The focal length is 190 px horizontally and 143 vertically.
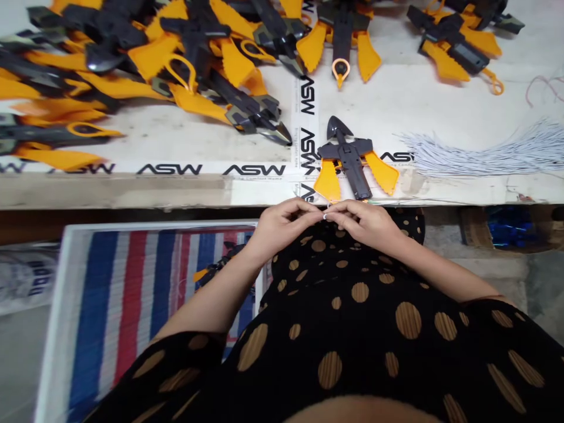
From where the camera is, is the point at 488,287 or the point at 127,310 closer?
the point at 488,287

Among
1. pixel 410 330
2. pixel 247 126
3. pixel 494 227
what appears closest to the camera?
pixel 410 330

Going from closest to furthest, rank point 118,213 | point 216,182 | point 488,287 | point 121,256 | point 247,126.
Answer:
point 488,287, point 247,126, point 216,182, point 121,256, point 118,213

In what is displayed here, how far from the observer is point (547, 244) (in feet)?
1.692

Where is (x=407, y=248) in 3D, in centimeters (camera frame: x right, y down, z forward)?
(16.8, 6.9, 21.5)

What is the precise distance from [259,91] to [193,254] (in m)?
1.254

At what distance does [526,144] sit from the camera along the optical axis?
0.710 ft

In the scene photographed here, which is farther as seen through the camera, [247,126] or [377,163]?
[247,126]

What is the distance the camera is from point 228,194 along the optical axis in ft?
1.337

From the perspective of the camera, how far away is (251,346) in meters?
0.203

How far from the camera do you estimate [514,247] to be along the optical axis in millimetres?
591

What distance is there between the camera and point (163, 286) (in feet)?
4.314

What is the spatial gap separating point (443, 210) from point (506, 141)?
91.7 centimetres

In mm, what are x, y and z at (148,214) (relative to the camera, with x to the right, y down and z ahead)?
(-770, 25, 1582)

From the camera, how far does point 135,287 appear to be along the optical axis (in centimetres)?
118.6

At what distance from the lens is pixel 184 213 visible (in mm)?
1498

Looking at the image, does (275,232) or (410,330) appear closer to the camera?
(410,330)

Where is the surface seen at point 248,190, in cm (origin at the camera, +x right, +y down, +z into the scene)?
(-5.4, -5.1, 39.7)

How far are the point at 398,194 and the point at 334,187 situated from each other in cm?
12.2

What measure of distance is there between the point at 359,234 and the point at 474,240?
1.000 meters

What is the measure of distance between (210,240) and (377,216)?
1.230m

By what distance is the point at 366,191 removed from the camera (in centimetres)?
28.9

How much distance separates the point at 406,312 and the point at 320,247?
314 mm
